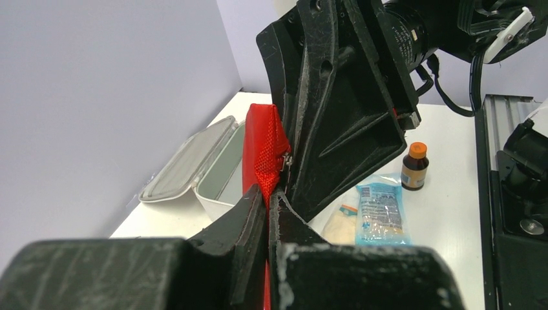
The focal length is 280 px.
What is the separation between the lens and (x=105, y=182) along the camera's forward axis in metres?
0.617

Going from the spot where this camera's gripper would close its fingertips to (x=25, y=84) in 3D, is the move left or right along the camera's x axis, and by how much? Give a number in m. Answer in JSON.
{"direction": "left", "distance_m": 0.415}

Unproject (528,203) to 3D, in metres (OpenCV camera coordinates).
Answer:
(0.429, 0.077, 0.475)

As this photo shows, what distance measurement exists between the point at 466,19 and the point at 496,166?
0.475 meters

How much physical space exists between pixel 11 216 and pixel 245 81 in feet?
2.406

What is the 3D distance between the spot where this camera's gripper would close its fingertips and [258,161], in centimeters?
2.6

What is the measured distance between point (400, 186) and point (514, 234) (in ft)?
0.613

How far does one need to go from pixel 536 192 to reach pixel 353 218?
0.301 metres

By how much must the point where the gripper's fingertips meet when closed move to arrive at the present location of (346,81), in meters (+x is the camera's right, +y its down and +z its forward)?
(0.043, -0.060, 0.008)

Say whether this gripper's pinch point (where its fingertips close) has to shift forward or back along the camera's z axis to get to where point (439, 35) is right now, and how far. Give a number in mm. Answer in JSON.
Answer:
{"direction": "forward", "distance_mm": 57}

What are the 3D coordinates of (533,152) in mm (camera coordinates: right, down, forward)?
(379, -9, 411)

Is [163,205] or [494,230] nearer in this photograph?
[494,230]

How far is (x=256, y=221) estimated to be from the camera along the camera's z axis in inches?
3.76

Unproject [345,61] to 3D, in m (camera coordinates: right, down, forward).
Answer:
(0.036, -0.052, 0.149)

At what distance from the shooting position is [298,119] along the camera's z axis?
15.1 centimetres

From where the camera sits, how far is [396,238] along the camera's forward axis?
0.479 m

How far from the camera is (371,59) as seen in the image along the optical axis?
0.492ft

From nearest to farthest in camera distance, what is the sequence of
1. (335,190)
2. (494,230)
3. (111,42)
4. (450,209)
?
(335,190) < (494,230) < (450,209) < (111,42)

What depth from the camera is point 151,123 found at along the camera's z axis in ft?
2.296

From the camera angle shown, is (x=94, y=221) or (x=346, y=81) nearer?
(x=346, y=81)

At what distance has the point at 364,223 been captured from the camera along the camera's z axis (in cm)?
50.5

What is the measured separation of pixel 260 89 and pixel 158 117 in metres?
0.402

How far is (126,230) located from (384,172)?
580 mm

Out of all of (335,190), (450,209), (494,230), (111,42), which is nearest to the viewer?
(335,190)

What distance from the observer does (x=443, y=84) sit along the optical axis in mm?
722

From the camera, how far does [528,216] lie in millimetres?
461

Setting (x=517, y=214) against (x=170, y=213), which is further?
(x=170, y=213)
